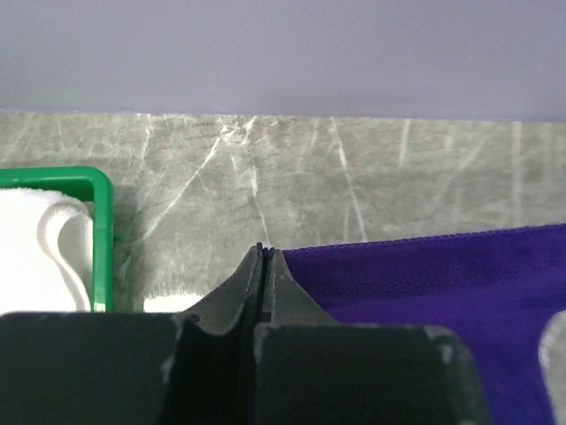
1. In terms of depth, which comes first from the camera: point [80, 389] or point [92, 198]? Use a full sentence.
Comparing how far point [80, 389] and point [92, 198] are from the camera, the nearer is point [80, 389].
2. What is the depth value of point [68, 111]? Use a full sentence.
The range from the camera to point [68, 111] is 33.0 centimeters.
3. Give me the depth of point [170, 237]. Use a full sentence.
The estimated depth of point [170, 237] from the camera is 32.2 centimeters.
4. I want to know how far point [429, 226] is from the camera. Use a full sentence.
The depth of point [429, 226] is 37.1 centimeters.
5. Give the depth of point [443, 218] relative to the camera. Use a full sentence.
The range from the camera to point [443, 218] is 37.6 centimeters.
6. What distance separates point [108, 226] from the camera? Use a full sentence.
The distance from the camera to point [108, 226] comes out to 25.7 centimeters.
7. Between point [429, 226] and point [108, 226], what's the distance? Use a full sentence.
The actual distance between point [429, 226] and point [108, 226] is close to 31.0 centimeters.
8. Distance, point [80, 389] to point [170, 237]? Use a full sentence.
As the crow flies, point [80, 389] to point [170, 237] is 30.5 centimeters.
